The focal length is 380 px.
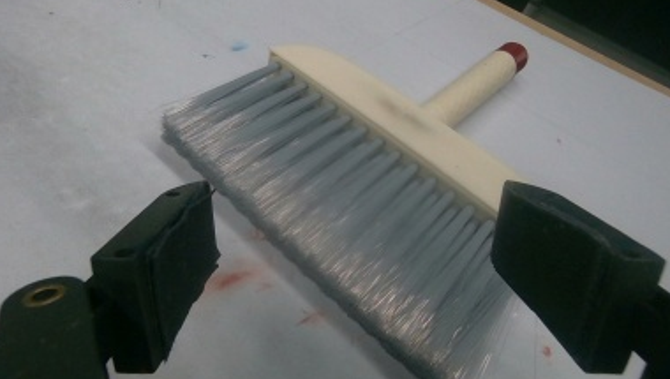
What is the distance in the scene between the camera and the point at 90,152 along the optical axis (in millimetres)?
153

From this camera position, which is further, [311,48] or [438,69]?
[438,69]

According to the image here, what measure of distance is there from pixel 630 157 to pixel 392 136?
191mm

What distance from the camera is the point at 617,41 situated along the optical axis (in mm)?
1360

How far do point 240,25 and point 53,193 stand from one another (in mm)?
156

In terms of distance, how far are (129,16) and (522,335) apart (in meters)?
0.260

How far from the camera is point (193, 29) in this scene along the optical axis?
8.97 inches

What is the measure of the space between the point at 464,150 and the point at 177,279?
13.8 centimetres

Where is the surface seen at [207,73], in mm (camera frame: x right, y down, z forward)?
(-69, -63, 204)

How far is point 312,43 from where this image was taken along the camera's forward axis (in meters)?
0.252

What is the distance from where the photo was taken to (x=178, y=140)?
0.510 feet

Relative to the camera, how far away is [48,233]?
0.419 feet

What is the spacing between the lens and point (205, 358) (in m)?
0.118

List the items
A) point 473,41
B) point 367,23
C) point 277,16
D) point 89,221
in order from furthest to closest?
point 473,41, point 367,23, point 277,16, point 89,221

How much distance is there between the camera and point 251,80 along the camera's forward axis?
18.0 cm

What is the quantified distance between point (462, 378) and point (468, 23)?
0.301m

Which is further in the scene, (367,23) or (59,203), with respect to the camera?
(367,23)

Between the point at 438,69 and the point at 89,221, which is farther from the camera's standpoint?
the point at 438,69

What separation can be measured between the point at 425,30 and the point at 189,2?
178 mm

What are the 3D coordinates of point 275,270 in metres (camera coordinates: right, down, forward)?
(-0.022, 0.030, 0.141)

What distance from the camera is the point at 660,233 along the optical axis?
0.699 ft

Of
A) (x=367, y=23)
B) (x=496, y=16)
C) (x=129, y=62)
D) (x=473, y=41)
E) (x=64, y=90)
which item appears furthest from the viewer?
(x=496, y=16)

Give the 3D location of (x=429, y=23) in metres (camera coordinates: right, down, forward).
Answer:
(0.077, -0.136, 0.317)
